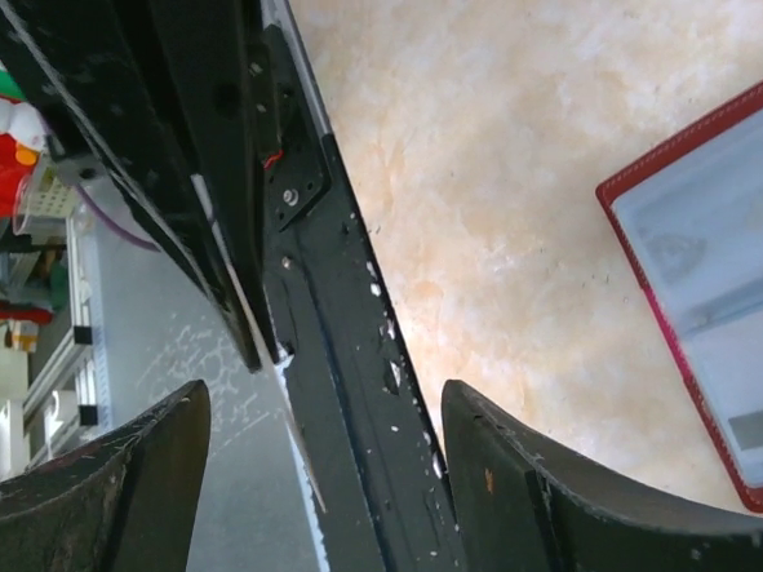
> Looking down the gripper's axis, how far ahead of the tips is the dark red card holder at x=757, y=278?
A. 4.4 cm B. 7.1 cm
B
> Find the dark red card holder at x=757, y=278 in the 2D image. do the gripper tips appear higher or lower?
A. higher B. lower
B
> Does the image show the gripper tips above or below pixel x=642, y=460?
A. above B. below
A
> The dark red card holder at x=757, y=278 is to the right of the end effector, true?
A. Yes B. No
A
